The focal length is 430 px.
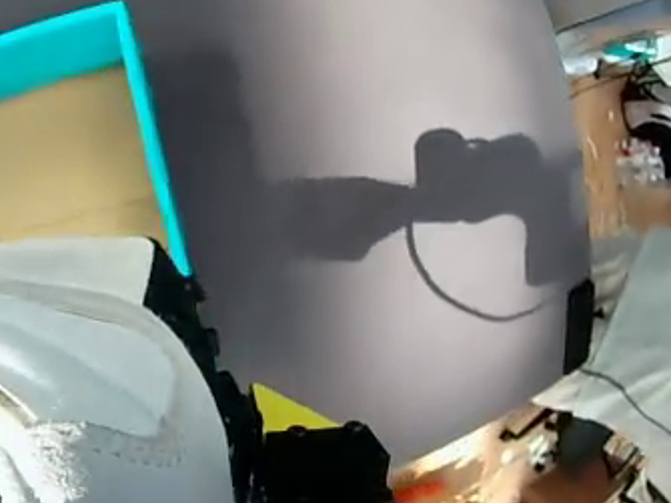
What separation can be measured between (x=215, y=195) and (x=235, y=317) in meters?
0.133

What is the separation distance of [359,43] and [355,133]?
10.9 centimetres

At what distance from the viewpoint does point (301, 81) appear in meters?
0.436

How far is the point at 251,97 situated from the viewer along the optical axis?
41.8 cm

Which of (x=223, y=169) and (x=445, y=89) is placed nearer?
(x=223, y=169)

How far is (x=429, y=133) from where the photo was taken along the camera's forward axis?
50.4 cm

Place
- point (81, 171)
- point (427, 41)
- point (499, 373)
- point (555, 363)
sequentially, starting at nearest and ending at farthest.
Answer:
point (81, 171) < point (427, 41) < point (499, 373) < point (555, 363)

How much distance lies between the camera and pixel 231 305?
442mm

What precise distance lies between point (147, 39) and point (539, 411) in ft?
7.177

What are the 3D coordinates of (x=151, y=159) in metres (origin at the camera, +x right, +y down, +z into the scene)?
(-0.124, -0.063, 0.264)

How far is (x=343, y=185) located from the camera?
47.0cm

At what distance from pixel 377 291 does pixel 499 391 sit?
1.000 ft

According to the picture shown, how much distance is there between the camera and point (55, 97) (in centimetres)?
33.7

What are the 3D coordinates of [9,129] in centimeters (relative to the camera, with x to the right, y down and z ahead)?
(-32.4, -12.5, 32.2)

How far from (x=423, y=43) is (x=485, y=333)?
0.398m

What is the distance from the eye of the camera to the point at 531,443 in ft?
6.168

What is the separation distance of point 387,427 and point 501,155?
1.299ft

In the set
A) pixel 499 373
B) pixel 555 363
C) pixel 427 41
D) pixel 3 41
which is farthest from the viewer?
pixel 555 363

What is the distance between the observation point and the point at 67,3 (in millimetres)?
328

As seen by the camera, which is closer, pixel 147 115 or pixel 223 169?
pixel 147 115

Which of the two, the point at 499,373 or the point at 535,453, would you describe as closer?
the point at 499,373

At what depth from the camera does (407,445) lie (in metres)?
0.568

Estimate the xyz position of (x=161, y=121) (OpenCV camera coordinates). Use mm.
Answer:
(-172, -133, 387)
